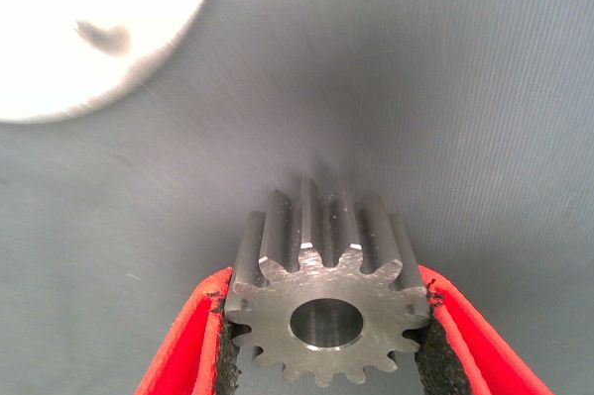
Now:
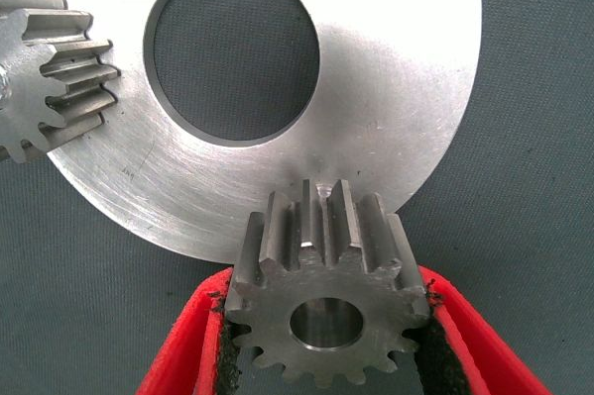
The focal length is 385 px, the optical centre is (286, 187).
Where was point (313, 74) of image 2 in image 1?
moved
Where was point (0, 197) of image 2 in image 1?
out of view
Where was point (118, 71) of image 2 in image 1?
out of view
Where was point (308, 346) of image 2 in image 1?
moved
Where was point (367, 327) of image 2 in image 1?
on the gripper
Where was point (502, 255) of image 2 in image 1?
[380, 32]
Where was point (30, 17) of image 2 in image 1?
out of view
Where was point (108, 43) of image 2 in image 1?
out of view
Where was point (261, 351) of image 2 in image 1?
on the gripper
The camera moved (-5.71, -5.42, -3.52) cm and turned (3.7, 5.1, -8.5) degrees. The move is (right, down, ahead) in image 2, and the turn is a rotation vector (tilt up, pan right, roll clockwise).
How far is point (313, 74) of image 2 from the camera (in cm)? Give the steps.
Same point in image 1: it moved, so can't triangulate
Depth by eye ≈ 11.4 cm
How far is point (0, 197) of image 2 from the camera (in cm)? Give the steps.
Same point in image 1: out of view, so can't triangulate
Depth by eye ≈ 13.7 cm
